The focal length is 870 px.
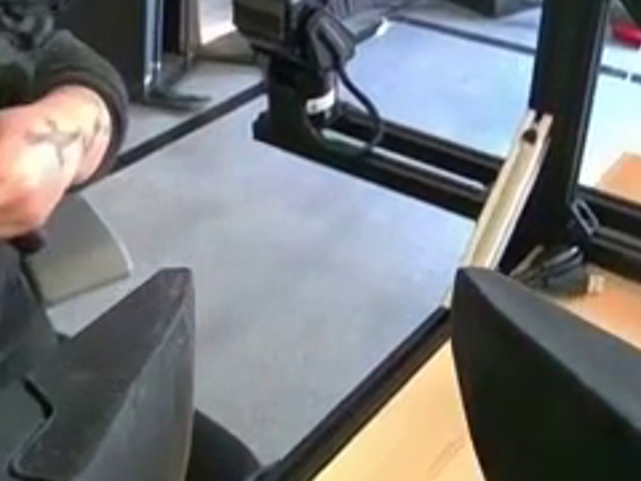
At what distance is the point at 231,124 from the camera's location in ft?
9.711

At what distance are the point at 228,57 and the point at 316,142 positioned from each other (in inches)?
109.89

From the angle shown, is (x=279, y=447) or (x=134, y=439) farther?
(x=279, y=447)

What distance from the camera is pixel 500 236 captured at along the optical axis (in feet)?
2.079

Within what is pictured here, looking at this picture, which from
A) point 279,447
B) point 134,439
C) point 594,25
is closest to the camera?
point 134,439

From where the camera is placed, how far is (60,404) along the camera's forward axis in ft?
0.230

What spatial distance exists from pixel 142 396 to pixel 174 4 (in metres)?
3.286

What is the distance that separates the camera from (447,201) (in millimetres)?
745

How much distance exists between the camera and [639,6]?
22.22 inches

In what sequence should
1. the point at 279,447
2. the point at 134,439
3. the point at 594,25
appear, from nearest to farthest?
the point at 134,439 → the point at 279,447 → the point at 594,25

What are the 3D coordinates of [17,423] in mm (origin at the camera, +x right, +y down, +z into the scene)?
(-23, 14, 66)

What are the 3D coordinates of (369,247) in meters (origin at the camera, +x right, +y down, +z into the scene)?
(0.126, 0.013, 2.343)

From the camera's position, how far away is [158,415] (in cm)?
8.2

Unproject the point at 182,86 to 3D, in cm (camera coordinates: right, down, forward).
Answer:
(-53.2, -59.0, 326.2)

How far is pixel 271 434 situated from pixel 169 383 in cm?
45.0

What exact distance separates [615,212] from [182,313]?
659 millimetres

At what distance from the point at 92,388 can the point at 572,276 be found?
603 mm

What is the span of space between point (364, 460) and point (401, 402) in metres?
0.055

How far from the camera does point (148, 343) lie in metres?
0.082

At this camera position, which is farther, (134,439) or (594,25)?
(594,25)

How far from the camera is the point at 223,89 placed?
127.45 inches

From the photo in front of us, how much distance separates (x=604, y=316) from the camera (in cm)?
62.2
